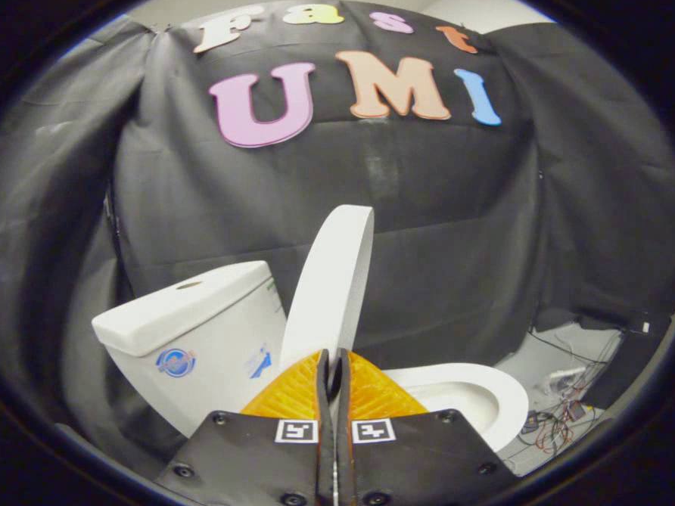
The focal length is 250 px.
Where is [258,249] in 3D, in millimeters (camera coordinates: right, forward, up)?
(-204, 619, 12)

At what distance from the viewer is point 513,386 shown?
0.286 meters

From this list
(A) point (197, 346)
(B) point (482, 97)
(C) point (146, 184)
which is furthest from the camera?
(B) point (482, 97)

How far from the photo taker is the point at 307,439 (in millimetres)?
57

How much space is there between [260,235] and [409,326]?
1.777 ft

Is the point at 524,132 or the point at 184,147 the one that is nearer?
the point at 184,147

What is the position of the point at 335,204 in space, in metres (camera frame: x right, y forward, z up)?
(-0.005, 0.634, 0.145)

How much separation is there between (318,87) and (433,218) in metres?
0.550

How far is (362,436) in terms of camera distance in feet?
0.193

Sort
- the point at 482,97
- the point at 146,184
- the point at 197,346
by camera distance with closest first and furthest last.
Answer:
the point at 197,346 → the point at 146,184 → the point at 482,97

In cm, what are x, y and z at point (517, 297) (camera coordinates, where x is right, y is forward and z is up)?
(70.3, 77.0, -19.8)

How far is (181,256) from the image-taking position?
56.9 centimetres

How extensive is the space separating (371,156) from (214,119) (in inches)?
18.07

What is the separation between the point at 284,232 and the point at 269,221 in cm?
5.0

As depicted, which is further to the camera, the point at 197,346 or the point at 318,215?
the point at 318,215

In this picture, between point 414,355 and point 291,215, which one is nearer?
point 291,215

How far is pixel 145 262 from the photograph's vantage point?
53.5cm

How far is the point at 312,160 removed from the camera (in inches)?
23.54

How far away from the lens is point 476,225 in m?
0.718

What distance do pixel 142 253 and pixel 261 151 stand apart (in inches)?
17.96

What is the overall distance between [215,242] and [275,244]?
16.3 cm

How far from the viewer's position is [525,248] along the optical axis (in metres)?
0.745

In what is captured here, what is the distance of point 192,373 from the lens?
0.214 m
